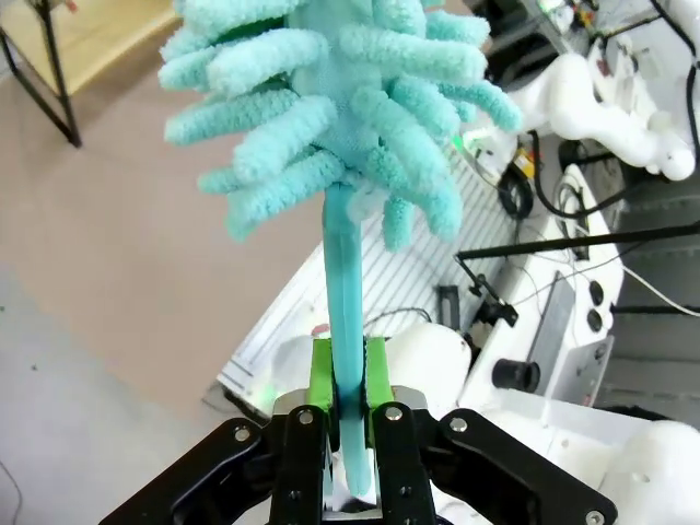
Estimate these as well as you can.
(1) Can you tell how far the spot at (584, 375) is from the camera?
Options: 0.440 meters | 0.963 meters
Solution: 0.963 meters
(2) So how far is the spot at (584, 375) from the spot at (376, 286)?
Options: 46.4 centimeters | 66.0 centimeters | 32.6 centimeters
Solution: 66.0 centimeters
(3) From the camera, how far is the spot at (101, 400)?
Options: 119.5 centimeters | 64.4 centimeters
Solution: 119.5 centimeters
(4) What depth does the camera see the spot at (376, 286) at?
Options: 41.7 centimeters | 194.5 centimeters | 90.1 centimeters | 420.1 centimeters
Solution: 90.1 centimeters
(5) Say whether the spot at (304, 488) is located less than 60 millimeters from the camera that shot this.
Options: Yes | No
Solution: No
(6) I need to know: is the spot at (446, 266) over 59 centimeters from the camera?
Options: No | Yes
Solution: Yes
